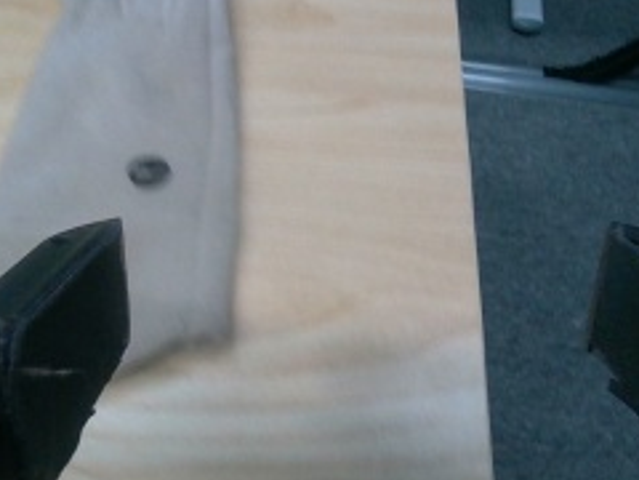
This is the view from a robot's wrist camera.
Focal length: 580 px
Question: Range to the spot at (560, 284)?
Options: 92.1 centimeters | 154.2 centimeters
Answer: 92.1 centimeters

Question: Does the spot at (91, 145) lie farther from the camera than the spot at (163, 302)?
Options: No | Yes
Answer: Yes

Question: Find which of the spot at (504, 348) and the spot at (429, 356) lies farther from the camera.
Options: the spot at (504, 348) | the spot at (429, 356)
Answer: the spot at (504, 348)

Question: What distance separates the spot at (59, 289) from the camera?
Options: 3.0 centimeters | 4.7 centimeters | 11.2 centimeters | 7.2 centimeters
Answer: 7.2 centimeters

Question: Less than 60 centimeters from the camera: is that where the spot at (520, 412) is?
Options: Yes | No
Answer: No

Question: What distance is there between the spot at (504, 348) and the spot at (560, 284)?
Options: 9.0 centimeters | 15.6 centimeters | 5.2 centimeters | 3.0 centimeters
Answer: 15.6 centimeters

